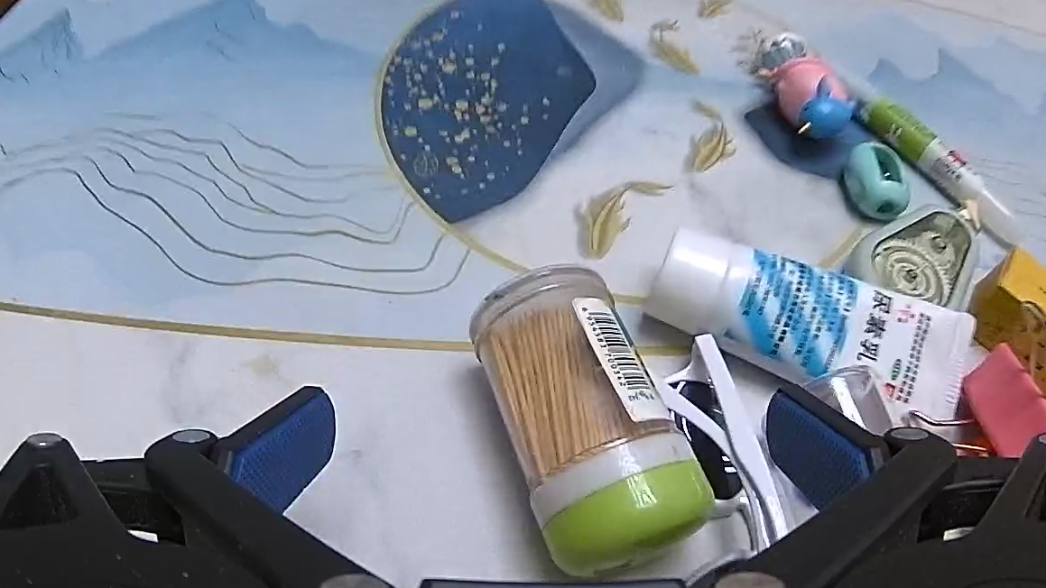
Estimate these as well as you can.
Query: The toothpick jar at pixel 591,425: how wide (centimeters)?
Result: Approximately 4.1 cm.
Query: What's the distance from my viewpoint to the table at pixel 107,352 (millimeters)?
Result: Approximately 207 mm.
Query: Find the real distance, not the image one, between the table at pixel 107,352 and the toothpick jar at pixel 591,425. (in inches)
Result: Approximately 7.0 in.
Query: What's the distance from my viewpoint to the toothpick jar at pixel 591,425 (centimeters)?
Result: Approximately 16.4 cm.
